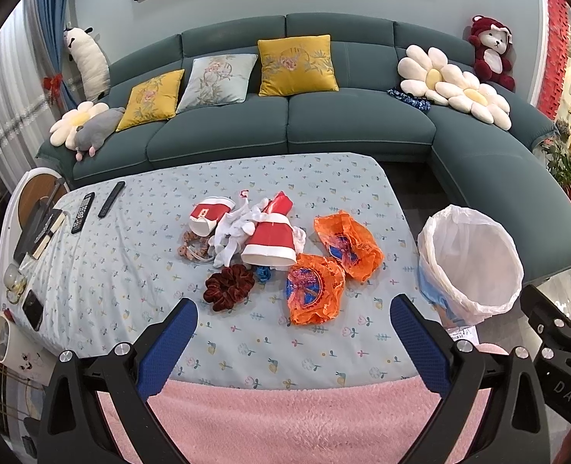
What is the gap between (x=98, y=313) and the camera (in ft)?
1.182

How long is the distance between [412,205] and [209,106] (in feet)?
3.924

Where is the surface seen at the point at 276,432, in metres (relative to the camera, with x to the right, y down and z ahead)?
(-0.012, 0.231, 0.200)

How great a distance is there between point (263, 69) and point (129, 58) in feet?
3.643

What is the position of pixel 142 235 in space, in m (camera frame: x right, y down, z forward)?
(-0.343, 0.008, 0.495)

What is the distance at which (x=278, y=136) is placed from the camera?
3.149 ft

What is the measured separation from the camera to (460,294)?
11.92 inches

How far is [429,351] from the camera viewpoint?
0.230 feet

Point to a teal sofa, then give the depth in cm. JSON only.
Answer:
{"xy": [329, 120], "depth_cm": 92.8}

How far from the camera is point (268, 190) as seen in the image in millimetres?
553

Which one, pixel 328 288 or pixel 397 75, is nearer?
pixel 328 288

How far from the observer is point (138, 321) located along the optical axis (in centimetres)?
35.3

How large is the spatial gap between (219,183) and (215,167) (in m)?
0.079

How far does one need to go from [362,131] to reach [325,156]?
1.389 ft

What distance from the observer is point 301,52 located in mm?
1036

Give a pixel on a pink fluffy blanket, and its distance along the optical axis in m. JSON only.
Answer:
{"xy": [291, 420], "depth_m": 0.218}

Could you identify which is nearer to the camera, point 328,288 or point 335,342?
point 335,342

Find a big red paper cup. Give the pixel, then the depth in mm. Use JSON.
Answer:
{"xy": [270, 240], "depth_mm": 393}

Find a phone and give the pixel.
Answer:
(33,309)

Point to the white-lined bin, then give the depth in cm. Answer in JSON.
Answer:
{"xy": [429, 243], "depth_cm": 37.4}

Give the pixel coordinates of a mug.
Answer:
(2, 336)

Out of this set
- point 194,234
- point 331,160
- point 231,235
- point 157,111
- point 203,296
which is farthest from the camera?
point 157,111

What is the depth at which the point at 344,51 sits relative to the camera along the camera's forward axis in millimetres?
1114
